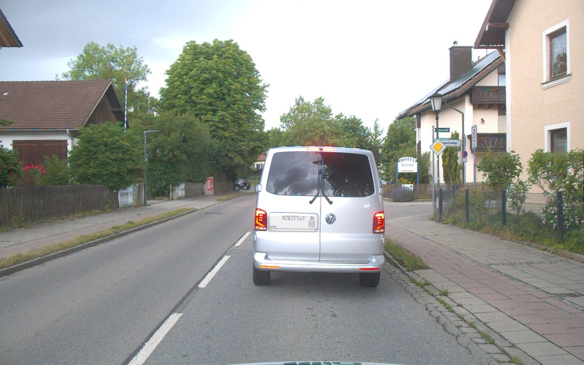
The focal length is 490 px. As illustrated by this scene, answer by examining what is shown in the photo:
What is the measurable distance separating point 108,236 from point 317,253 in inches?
309

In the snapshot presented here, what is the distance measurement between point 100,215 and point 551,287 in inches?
655

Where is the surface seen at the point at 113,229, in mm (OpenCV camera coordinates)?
(-5065, 1309, 13610)

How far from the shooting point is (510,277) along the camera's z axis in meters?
7.50

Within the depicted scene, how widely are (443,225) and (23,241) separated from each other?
11.7m

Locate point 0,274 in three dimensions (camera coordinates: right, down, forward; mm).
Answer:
(-4569, 1388, 7562)

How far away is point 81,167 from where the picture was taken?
2049 centimetres

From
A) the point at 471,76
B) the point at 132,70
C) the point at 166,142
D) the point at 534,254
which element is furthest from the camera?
the point at 132,70

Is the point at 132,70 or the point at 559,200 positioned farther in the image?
the point at 132,70

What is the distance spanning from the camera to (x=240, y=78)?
48.3 metres

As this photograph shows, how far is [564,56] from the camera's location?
15176mm

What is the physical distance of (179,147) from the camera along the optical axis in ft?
107

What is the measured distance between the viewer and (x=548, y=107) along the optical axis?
1512cm

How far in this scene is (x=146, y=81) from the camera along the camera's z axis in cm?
4445

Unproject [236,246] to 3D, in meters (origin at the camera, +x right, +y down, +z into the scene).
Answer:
(-1.40, 1.48, 11.35)

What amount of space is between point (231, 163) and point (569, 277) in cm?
3993

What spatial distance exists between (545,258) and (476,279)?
235cm

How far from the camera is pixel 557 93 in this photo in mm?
14704

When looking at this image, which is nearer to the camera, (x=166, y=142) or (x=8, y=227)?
(x=8, y=227)

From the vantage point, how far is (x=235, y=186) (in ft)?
191

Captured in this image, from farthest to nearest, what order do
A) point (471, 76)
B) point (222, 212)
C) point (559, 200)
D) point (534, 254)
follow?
1. point (471, 76)
2. point (222, 212)
3. point (559, 200)
4. point (534, 254)

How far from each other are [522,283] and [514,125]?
11.5 meters
